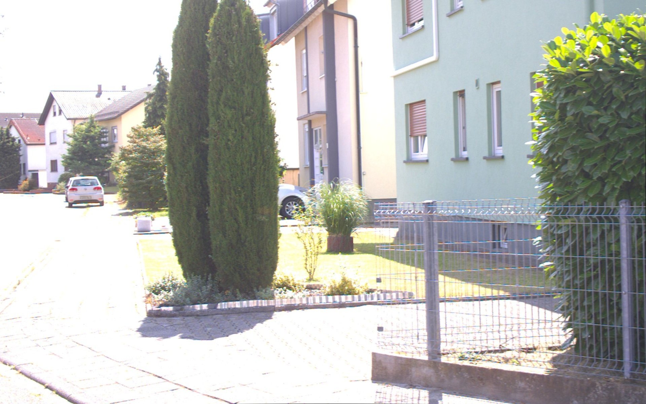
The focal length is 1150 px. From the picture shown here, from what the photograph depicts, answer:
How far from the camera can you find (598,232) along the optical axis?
7232 mm

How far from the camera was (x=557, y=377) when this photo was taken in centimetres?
743

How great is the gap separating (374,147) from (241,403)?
2567 centimetres

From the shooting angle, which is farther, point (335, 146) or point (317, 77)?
point (317, 77)

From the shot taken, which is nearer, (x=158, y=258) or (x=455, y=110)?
(x=158, y=258)

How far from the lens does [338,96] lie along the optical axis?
118 ft

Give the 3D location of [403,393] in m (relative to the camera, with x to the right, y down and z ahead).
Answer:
(0.57, 1.34, 7.96)

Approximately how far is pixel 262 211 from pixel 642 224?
19.9 ft

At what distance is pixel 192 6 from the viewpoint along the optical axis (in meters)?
13.1

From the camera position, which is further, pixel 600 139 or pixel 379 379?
pixel 379 379

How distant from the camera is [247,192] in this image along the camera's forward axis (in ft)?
40.4

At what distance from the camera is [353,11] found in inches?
1355

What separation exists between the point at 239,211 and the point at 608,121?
5.86 metres

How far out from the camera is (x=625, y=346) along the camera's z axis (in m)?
7.12

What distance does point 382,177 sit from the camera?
3340cm

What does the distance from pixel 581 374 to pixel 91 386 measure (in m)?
3.73

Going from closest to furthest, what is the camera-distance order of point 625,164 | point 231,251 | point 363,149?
1. point 625,164
2. point 231,251
3. point 363,149

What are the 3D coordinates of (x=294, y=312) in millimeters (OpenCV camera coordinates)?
(-274, 1204, 12169)

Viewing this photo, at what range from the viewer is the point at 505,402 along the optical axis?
7.38 metres

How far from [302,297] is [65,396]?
4.08 m

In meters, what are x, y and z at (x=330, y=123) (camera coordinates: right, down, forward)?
(0.31, -2.45, 37.97)

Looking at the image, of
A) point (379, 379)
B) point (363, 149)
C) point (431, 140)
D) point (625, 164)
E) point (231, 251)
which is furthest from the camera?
point (363, 149)

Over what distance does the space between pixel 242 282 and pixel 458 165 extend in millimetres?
10577
